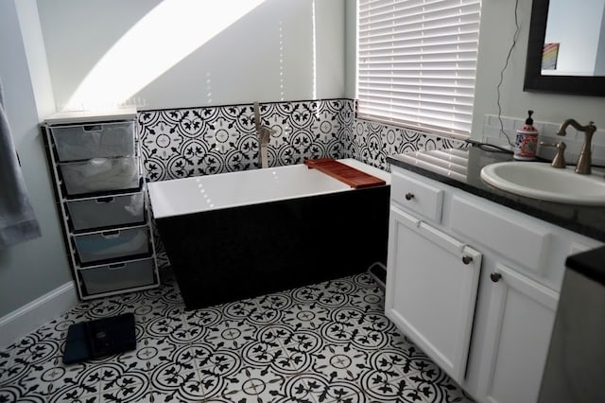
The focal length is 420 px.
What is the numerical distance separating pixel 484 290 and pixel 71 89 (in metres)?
2.65

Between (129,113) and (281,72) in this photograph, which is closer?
(129,113)

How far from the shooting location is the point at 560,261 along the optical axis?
48.7 inches

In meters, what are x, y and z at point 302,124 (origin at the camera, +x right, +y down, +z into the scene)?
(0.00, -0.62, 3.38)

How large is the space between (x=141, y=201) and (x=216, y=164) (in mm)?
702

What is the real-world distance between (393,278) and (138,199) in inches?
63.2

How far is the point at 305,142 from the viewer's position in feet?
11.3

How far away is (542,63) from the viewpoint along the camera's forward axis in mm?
1807

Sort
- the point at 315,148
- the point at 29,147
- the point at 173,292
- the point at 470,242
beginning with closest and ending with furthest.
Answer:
the point at 470,242, the point at 29,147, the point at 173,292, the point at 315,148

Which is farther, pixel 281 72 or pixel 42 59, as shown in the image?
pixel 281 72

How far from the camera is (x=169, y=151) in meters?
3.00

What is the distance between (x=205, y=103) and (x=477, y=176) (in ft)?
6.75

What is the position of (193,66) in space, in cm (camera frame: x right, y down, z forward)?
(-77, -94, 296)

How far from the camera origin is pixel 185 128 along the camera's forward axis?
3002 mm

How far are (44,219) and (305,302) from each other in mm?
1593

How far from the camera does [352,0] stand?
3.19 metres

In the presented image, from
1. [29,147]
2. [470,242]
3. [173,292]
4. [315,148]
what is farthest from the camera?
[315,148]

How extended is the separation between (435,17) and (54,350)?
2.75 m

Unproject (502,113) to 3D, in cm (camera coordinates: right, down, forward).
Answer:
(97, -42, 204)

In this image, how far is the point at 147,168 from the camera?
2.98 m

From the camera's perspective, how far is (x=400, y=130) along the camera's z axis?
110 inches

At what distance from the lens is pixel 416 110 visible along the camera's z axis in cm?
267

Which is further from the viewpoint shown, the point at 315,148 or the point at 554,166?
the point at 315,148
